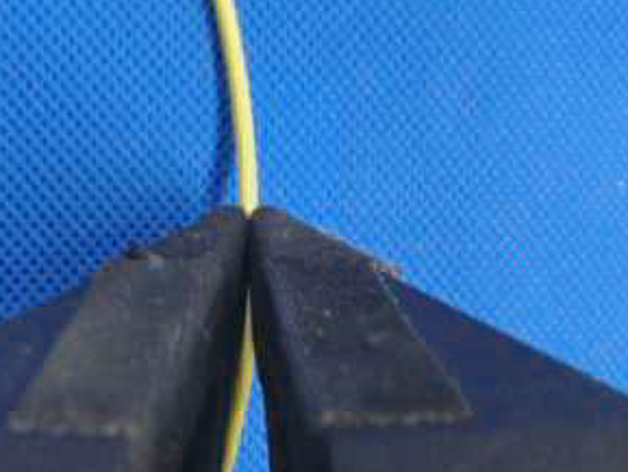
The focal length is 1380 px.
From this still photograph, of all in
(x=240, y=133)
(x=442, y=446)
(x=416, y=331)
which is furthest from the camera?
(x=240, y=133)

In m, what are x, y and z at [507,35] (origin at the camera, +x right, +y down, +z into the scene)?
(0.026, -0.027, 0.189)

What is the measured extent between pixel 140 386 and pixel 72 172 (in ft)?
0.270

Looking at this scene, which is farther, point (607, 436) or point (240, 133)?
point (240, 133)

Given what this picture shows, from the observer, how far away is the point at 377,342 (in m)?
0.100

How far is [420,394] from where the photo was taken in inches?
3.45

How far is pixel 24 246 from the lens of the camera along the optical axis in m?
0.162

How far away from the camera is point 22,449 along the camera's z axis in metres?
0.074

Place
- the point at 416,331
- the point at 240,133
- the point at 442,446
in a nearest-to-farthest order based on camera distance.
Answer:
the point at 442,446 → the point at 416,331 → the point at 240,133

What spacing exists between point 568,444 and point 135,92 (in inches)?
3.99

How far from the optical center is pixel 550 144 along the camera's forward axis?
0.193 meters

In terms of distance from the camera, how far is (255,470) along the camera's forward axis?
0.183 metres

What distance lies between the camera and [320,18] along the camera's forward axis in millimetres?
177

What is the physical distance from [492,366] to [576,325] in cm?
10.6

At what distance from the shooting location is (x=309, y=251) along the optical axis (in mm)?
133

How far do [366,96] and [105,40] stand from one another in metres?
0.036

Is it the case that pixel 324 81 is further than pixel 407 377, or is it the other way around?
pixel 324 81

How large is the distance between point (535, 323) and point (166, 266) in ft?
0.272

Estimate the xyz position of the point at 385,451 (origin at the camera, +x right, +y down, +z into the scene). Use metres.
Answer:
(0.004, 0.012, 0.076)

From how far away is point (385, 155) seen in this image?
18.2 centimetres

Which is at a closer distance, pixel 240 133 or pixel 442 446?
pixel 442 446

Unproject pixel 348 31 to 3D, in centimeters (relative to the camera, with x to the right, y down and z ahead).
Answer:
(0.4, -2.6, 17.9)
